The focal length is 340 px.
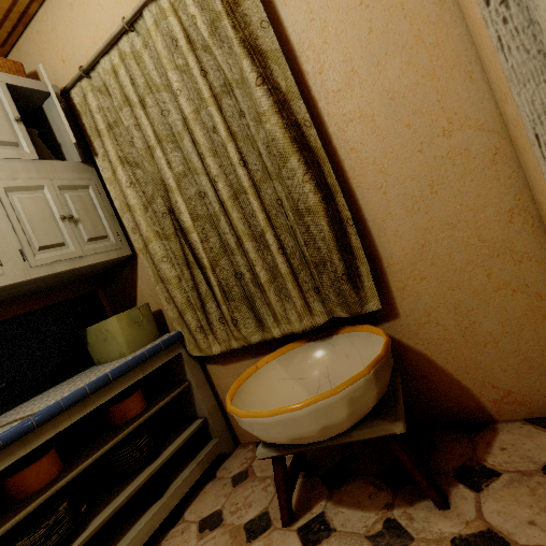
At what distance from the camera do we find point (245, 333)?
5.83 ft

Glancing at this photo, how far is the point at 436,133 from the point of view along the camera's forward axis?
1305 mm

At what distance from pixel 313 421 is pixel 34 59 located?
2685 millimetres

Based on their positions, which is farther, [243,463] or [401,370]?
[243,463]

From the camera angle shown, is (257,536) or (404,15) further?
(257,536)

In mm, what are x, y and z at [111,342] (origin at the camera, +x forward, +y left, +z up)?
(1921, 901, -384)

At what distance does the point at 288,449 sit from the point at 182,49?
1783mm

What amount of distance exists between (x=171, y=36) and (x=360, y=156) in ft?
3.48

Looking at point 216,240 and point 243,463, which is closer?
point 216,240

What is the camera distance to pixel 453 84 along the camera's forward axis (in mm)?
1245

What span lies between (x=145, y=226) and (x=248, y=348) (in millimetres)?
912

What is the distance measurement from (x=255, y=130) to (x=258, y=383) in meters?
1.15

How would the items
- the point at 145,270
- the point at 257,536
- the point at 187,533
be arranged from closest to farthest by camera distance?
the point at 257,536 < the point at 187,533 < the point at 145,270

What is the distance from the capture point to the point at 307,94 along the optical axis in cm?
148

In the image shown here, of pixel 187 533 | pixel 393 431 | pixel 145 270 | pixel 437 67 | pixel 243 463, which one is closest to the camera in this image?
pixel 393 431

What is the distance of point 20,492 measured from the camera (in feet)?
4.46

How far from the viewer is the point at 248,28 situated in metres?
1.38

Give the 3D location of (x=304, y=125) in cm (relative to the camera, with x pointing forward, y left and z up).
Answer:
(142, -13, 62)

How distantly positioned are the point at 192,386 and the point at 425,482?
1.31 m

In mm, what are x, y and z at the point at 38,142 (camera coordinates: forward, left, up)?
(1998, 1376, 766)

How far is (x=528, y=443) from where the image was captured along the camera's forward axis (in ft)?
4.26

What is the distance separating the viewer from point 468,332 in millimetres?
1433

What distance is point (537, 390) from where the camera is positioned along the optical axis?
1.37 m
